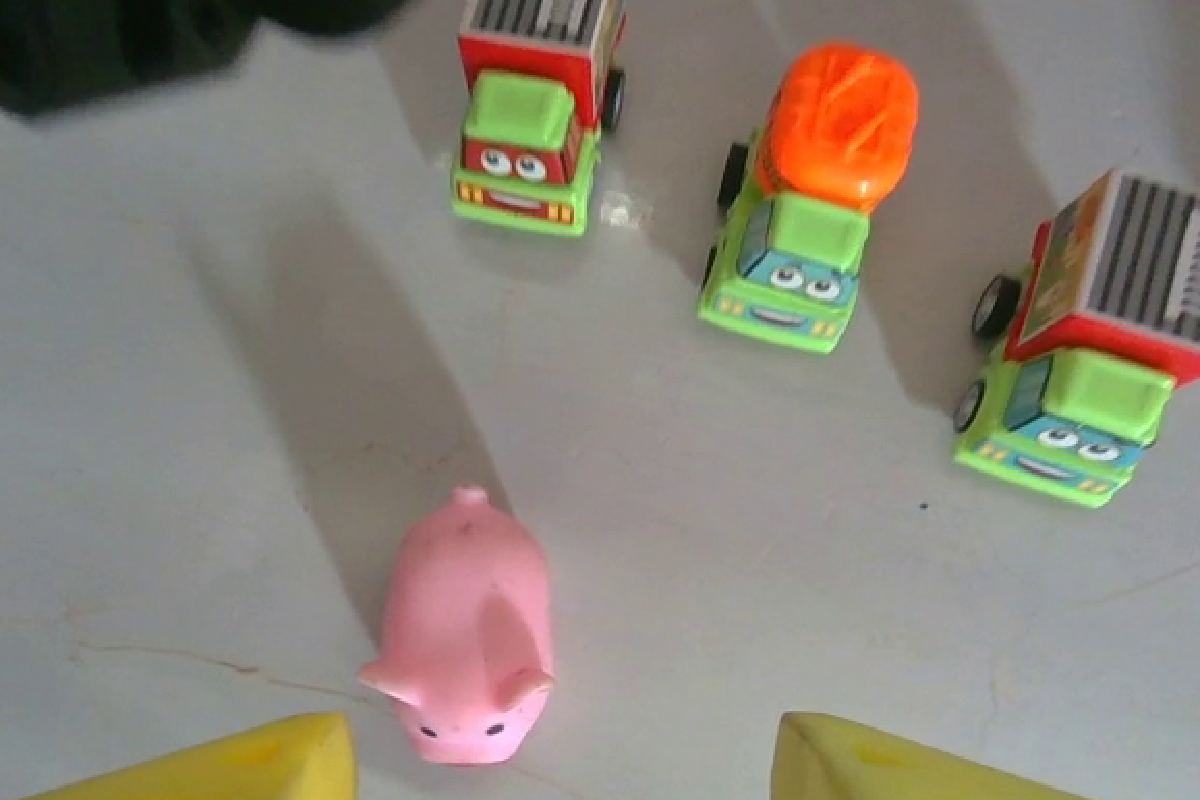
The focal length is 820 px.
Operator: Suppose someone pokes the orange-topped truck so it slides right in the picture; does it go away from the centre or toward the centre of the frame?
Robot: Away from the centre
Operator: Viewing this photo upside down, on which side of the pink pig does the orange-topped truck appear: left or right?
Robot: Left
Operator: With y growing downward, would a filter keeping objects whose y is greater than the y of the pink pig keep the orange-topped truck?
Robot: No
